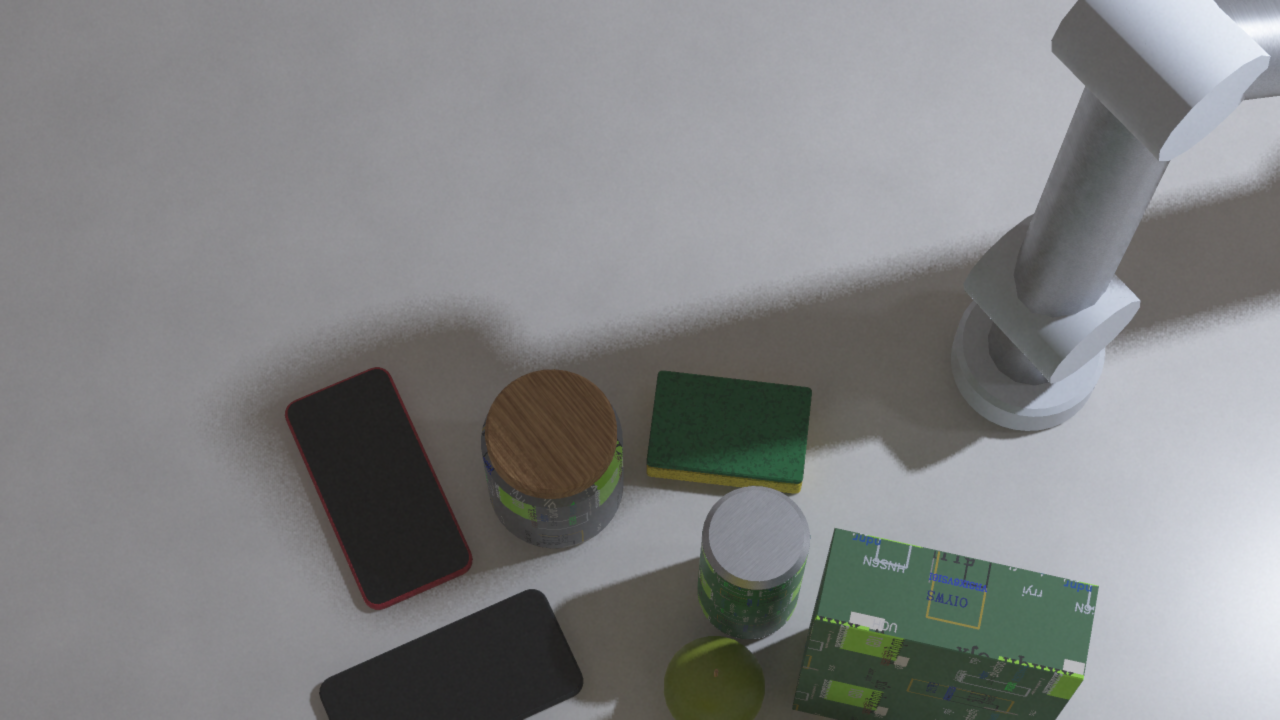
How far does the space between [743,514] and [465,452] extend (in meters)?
0.233

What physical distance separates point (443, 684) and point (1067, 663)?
1.373 feet

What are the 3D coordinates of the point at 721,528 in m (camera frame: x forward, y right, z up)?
(1.448, 0.050, -0.102)

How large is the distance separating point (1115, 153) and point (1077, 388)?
1.068ft

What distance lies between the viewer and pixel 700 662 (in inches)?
58.39

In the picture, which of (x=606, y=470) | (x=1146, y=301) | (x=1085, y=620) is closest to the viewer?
(x=1085, y=620)

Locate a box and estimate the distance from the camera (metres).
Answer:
[940,636], 1.331 metres

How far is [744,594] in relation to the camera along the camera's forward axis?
57.11 inches

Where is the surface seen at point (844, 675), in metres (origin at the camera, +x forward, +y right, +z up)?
(1.426, 0.122, -0.189)

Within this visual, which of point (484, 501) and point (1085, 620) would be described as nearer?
point (1085, 620)

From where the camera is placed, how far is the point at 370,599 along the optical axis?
1549 mm

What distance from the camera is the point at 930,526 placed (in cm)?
157.7

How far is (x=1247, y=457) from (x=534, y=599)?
48.6 centimetres

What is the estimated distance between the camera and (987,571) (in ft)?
4.412

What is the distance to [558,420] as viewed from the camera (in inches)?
58.53

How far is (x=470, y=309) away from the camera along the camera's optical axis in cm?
163.5

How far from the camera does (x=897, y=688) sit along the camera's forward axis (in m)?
1.426

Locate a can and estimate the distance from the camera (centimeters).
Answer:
[752, 561], 144.1 centimeters
